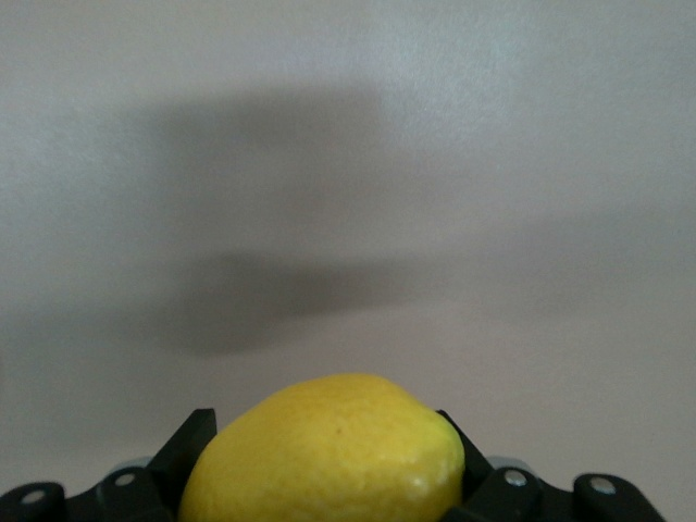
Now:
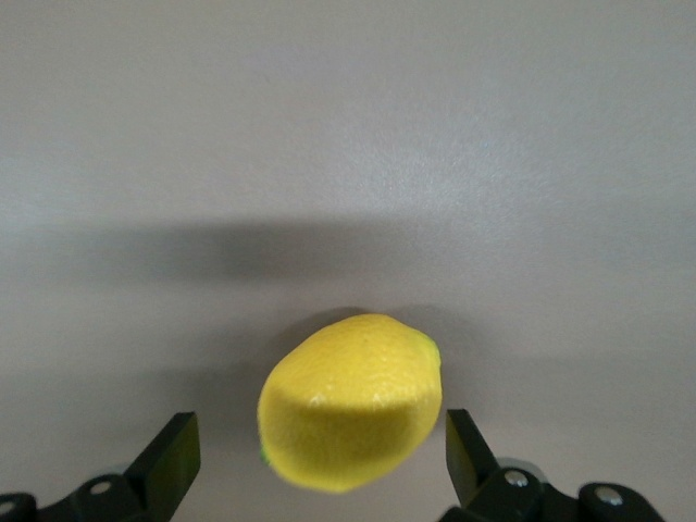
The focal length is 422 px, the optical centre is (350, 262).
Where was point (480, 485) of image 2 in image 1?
on the gripper
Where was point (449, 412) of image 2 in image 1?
on the gripper
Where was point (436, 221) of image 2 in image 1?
[463, 236]
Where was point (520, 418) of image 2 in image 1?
[521, 356]
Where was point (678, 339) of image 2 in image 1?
[630, 300]
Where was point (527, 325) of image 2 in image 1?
[527, 299]
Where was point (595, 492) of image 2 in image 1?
on the gripper
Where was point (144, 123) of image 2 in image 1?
[248, 184]
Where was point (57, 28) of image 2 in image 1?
[174, 119]
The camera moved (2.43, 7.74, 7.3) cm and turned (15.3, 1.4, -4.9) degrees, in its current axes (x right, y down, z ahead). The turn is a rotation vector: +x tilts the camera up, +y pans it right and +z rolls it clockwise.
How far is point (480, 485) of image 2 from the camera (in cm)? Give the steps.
Same point in image 1: it moves with the camera, so can't triangulate
Depth ≈ 11.1 cm
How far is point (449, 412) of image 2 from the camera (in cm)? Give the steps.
Same point in image 1: it moves with the camera, so can't triangulate
Depth ≈ 14.3 cm
